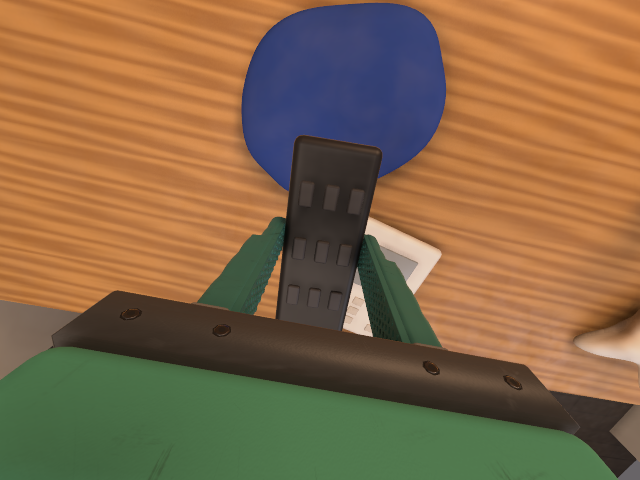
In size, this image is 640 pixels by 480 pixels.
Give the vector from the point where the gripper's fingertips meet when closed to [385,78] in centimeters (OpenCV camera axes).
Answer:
(7.3, -18.4, 8.4)

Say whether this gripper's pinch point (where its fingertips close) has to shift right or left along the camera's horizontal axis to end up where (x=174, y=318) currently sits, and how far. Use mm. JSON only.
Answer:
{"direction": "left", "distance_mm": 41}

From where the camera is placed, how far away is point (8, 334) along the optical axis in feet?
3.392

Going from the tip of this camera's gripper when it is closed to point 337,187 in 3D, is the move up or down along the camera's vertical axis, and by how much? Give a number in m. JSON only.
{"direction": "up", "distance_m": 0.035}

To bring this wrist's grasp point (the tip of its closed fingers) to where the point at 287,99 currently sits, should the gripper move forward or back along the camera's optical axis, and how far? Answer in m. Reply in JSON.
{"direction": "forward", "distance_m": 0.102}

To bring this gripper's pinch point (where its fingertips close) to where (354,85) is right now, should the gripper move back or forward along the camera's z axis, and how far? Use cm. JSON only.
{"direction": "forward", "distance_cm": 8.8}

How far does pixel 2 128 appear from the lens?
356mm

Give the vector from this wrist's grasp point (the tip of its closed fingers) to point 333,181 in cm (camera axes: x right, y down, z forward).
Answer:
(0.7, -3.9, -3.5)

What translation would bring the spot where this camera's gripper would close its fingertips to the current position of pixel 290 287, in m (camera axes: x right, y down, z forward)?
(-0.025, 0.038, -0.008)

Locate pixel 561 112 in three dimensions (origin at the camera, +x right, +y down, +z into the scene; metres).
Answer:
(0.317, -0.167, 0.336)

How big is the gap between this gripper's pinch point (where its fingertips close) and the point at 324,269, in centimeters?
2.5

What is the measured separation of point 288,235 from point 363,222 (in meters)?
0.055

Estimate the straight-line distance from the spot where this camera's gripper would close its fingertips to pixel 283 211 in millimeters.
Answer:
198

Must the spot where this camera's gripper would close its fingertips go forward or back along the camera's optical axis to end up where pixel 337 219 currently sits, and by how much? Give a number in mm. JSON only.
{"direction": "back", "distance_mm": 25}

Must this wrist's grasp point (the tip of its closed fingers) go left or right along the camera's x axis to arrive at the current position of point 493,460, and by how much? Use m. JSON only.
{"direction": "right", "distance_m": 0.033}

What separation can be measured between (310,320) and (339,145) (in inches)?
5.53

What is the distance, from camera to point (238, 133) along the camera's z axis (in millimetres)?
353

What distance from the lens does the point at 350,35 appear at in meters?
0.286

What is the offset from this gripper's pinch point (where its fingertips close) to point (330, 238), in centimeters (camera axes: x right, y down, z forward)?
(0.6, -0.1, -2.0)

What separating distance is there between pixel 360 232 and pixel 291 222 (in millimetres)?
51
